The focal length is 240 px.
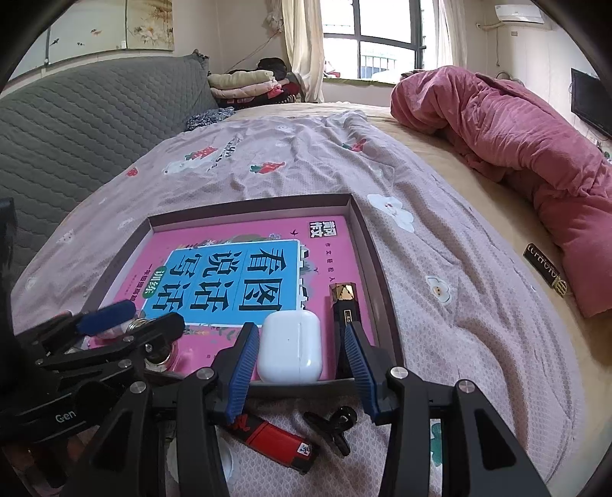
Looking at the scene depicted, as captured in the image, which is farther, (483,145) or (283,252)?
(483,145)

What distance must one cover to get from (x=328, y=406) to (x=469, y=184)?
54.4 cm

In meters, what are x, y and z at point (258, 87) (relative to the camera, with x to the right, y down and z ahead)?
(-0.346, -1.366, 1.370)

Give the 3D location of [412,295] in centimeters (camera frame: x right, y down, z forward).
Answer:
(9.9, 2.6, 19.8)

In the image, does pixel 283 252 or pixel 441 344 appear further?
pixel 283 252

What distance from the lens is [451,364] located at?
0.145 m

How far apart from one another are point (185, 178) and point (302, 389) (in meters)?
0.506

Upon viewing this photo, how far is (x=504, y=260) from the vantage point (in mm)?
229

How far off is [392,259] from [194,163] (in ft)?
1.790

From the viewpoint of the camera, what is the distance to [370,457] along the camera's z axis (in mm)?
114

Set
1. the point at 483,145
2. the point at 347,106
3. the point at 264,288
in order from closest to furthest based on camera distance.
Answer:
the point at 264,288 < the point at 483,145 < the point at 347,106

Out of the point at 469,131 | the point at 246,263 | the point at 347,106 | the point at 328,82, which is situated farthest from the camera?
the point at 328,82

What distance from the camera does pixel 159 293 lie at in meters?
0.221

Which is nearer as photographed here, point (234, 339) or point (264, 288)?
point (234, 339)

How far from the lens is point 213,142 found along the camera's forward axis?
2.088 ft

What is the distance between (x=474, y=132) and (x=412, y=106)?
0.310 meters

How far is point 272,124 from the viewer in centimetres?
69.5

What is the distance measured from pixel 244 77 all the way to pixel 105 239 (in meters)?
1.733

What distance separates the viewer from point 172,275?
0.789 feet

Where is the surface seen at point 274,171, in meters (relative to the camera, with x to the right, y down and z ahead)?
(-0.057, -0.186, 0.426)

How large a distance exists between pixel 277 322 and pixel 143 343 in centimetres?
9.4

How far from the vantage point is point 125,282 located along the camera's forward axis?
0.236 meters

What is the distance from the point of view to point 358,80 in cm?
206.3
